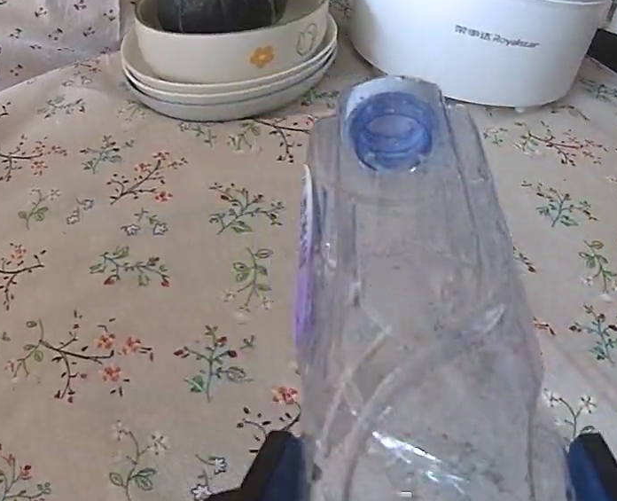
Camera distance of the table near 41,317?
The depth is 28.3 cm.
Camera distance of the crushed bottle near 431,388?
The depth is 11.0 cm.
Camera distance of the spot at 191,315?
The depth is 28.7 cm.
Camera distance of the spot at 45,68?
The depth is 48.1 cm.
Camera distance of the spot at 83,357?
The depth is 26.7 cm.
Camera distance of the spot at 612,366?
The depth is 26.3 cm.
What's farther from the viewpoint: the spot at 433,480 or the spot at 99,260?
The spot at 99,260 is further.
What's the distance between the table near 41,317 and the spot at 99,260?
About 5.0 cm.
